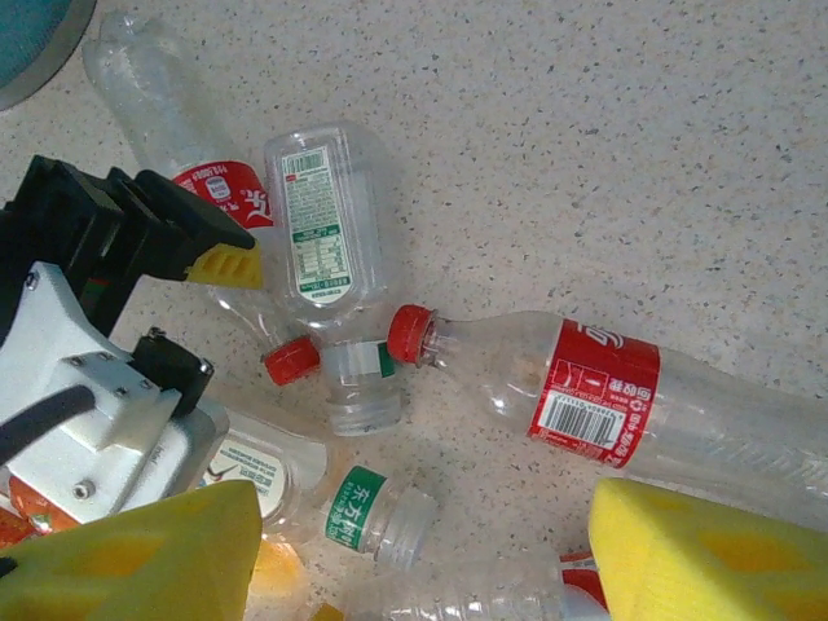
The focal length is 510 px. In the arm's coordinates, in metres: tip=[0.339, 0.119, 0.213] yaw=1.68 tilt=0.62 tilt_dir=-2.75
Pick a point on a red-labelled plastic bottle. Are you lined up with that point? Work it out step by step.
Red-labelled plastic bottle: at (630, 404)
Spot straight below the gripper: (491, 422)
Error right in the picture ≈ 0.063 m
Error up in the picture ≈ 0.012 m
Picture right, in the arm's axes = (cos(yaw), sin(yaw)) = (cos(1.68), sin(1.68)) = (-0.109, 0.994)
Picture up, in the arm's axes = (-sin(yaw), cos(yaw)) = (-0.994, -0.109)
Move = error right * picture right + error up * picture up = 0.063 * (-0.109, 0.994) + 0.012 * (-0.994, -0.109) = (-0.019, 0.061) m
Target = tip + move = (0.339, 0.119) + (-0.019, 0.061) = (0.320, 0.180) m
Distance to move = sqrt((-0.019)^2 + 0.061^2) = 0.064 m
Lined up (within 0.02 m)? 0.064 >= 0.02, so no
